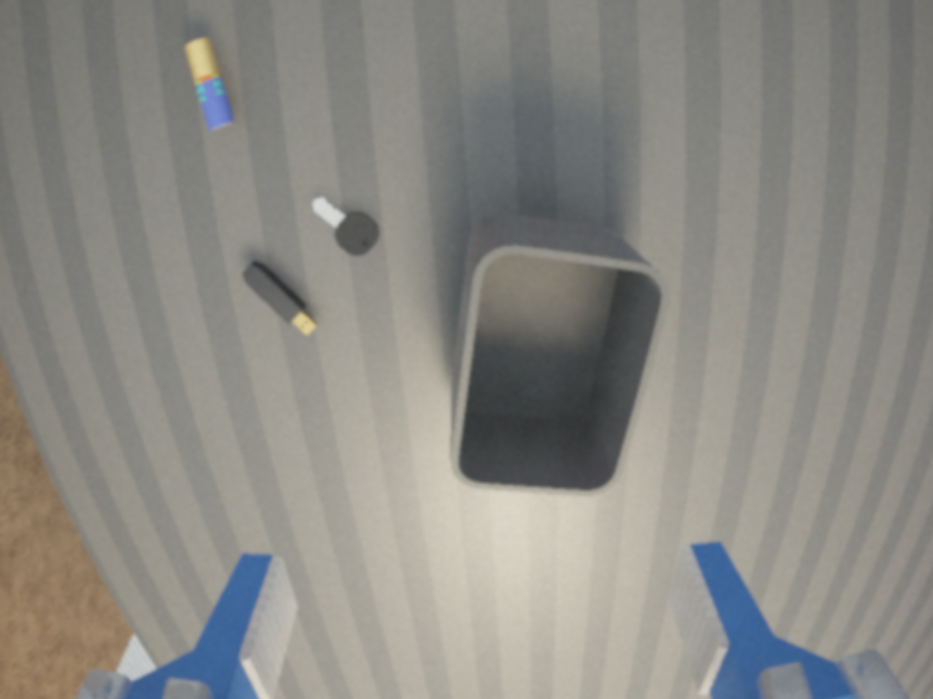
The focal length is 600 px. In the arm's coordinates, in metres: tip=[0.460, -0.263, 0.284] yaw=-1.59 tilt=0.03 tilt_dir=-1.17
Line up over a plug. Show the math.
Plug: pixel (278, 296)
Where the gripper would land: (462, 244)
Gap right in the image: about -0.104 m
Gap up in the image: about -0.020 m
Image right, in the arm's axes = (cos(yaw), sin(yaw)) = (cos(-1.59), sin(-1.59)) = (-0.019, -1.000)
Image up, in the arm's axes = (-sin(yaw), cos(yaw)) = (1.000, -0.019)
Move = gap right * image right + gap up * image up = -0.104 * (-0.019, -1.000) + (-0.020) * (1.000, -0.019) = (-0.018, 0.104) m
Goal = tip + move = (0.460, -0.263) + (-0.018, 0.104) = (0.442, -0.159) m
Distance to move = sqrt((-0.018)^2 + 0.104^2) = 0.106 m
Lined up already (within 0.02 m)? 0.106 >= 0.02, so no
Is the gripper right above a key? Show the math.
Key: pixel (349, 227)
Where the gripper would land: (462, 244)
Gap right in the image: about -0.060 m
Gap up in the image: about 0.014 m
Image right, in the arm's axes = (cos(yaw), sin(yaw)) = (cos(-1.59), sin(-1.59)) = (-0.019, -1.000)
Image up, in the arm's axes = (-sin(yaw), cos(yaw)) = (1.000, -0.019)
Move = gap right * image right + gap up * image up = -0.060 * (-0.019, -1.000) + 0.014 * (1.000, -0.019) = (0.015, 0.060) m
Goal = tip + move = (0.460, -0.263) + (0.015, 0.060) = (0.475, -0.203) m
Distance to move = sqrt(0.015^2 + 0.060^2) = 0.062 m
Lined up (within 0.02 m)? 0.062 >= 0.02, so no
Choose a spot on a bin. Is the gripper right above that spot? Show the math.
Bin: pixel (550, 354)
Where the gripper would land: (462, 244)
Gap right in the image: about 0.049 m
Gap up in the image: about -0.067 m
Image right, in the arm's axes = (cos(yaw), sin(yaw)) = (cos(-1.59), sin(-1.59)) = (-0.019, -1.000)
Image up, in the arm's axes = (-sin(yaw), cos(yaw)) = (1.000, -0.019)
Move = gap right * image right + gap up * image up = 0.049 * (-0.019, -1.000) + (-0.067) * (1.000, -0.019) = (-0.068, -0.048) m
Goal = tip + move = (0.460, -0.263) + (-0.068, -0.048) = (0.392, -0.311) m
Distance to move = sqrt((-0.068)^2 + (-0.048)^2) = 0.083 m
Lined up (within 0.02 m)? 0.083 >= 0.02, so no
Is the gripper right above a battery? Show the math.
Battery: pixel (209, 83)
Where the gripper would land: (462, 244)
Gap right in the image: about -0.128 m
Gap up in the image: about 0.103 m
Image right, in the arm's axes = (cos(yaw), sin(yaw)) = (cos(-1.59), sin(-1.59)) = (-0.019, -1.000)
Image up, in the arm's axes = (-sin(yaw), cos(yaw)) = (1.000, -0.019)
Move = gap right * image right + gap up * image up = -0.128 * (-0.019, -1.000) + 0.103 * (1.000, -0.019) = (0.105, 0.126) m
Goal = tip + move = (0.460, -0.263) + (0.105, 0.126) = (0.565, -0.137) m
Distance to move = sqrt(0.105^2 + 0.126^2) = 0.164 m
Lined up (within 0.02 m)? 0.164 >= 0.02, so no
